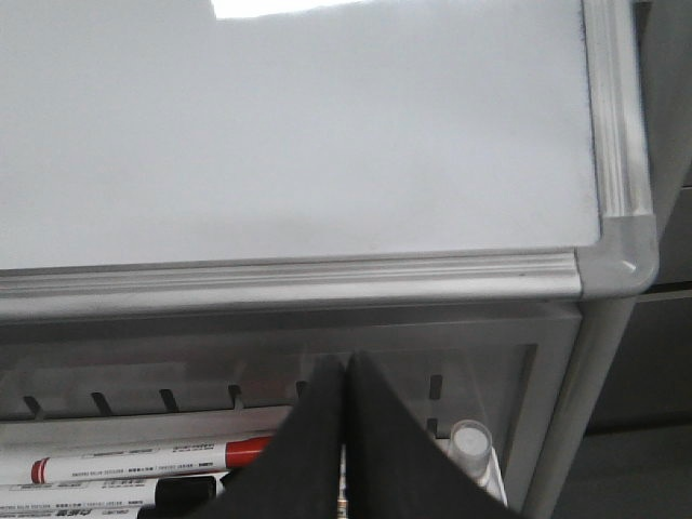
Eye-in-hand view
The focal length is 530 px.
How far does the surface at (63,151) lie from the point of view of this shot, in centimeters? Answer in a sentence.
Looking through the camera, the surface at (63,151) is about 21.2 cm away.
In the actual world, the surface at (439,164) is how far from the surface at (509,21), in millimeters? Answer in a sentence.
The segment joining the surface at (439,164) and the surface at (509,21) has a length of 65 mm.
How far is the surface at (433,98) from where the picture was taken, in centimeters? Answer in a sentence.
The camera sees the surface at (433,98) at a depth of 21.1 cm.
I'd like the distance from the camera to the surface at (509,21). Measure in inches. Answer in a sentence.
The range from the camera to the surface at (509,21) is 8.4 in.
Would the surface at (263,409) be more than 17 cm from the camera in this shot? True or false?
true
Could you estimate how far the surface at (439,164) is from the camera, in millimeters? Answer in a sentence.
In camera coordinates, the surface at (439,164) has a depth of 208 mm.
